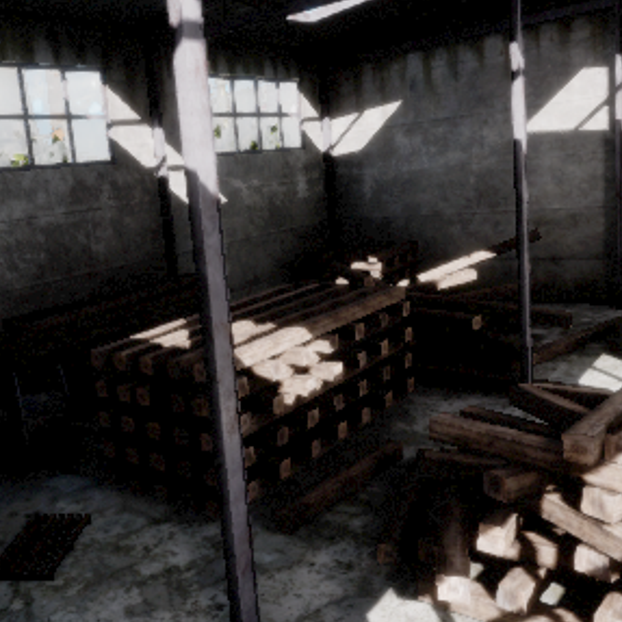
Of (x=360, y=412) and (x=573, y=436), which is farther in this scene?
(x=360, y=412)

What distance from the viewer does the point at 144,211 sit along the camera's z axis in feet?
51.5

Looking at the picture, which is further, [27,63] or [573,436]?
[27,63]

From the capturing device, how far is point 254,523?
8730 millimetres

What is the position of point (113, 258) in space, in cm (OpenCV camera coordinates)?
(-447, -118, 1495)

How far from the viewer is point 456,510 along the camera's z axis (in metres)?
7.12

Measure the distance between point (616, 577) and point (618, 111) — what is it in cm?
1454

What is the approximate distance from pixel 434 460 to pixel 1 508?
233 inches

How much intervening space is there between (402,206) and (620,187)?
564cm

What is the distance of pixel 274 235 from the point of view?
20.3 metres

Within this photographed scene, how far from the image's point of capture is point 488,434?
6.87m

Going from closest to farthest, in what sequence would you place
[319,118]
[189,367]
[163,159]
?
[189,367]
[163,159]
[319,118]

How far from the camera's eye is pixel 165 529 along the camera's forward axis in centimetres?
858

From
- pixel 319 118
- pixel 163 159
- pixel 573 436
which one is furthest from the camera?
pixel 319 118

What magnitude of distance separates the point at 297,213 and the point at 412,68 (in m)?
5.20

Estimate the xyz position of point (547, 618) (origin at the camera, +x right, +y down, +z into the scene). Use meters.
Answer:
(1.93, 2.63, 6.63)

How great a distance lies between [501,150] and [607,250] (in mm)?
3657

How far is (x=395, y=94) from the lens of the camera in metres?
21.1

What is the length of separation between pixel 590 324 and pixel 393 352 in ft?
23.1

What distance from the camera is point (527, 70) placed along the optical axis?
19258 millimetres

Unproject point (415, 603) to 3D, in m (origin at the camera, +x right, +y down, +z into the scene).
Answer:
(0.91, 2.82, 7.19)

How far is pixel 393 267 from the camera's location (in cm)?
2005

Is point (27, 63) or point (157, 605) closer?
point (157, 605)
